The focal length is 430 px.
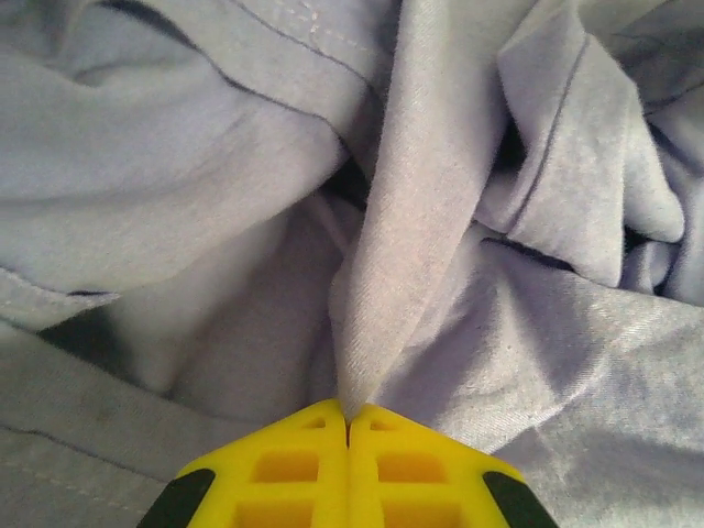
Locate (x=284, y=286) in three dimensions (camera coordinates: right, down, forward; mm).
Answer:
(-17, 5, 120)

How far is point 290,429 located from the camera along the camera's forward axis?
0.255 feet

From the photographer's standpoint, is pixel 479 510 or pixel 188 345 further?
pixel 188 345

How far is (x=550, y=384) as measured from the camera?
0.441 feet

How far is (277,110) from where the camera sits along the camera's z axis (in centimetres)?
10.1

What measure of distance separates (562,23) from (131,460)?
0.472 feet

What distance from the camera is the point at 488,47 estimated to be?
0.110 metres

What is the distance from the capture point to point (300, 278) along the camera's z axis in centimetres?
12.2

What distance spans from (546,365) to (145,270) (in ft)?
0.386

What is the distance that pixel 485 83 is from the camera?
0.361 ft

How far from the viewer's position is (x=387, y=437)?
7.5 cm

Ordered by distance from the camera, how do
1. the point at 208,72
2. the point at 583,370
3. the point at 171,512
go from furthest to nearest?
the point at 583,370 > the point at 208,72 > the point at 171,512

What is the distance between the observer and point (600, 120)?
0.107 metres

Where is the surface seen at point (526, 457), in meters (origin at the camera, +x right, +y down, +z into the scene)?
(0.055, 0.057, 0.130)

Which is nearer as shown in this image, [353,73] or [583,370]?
[353,73]

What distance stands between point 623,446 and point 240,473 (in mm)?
135

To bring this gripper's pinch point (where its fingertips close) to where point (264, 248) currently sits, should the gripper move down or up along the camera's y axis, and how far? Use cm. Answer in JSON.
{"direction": "up", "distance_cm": 4.0}

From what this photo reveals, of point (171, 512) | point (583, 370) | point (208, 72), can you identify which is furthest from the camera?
point (583, 370)

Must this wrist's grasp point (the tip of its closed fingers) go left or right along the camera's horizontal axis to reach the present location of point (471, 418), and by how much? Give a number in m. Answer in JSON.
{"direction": "right", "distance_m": 0.033}

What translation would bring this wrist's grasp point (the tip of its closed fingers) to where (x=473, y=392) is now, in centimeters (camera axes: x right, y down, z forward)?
(3.4, -0.1, 2.3)

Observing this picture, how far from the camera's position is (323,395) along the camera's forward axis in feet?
0.377

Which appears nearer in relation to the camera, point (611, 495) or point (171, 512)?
point (171, 512)

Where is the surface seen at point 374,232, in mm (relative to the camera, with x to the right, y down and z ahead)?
(6, -7, 90)

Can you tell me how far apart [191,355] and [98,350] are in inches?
0.81

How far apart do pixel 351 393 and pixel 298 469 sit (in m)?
0.018

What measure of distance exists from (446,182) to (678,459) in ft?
0.421

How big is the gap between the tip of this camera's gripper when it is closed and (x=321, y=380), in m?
0.025
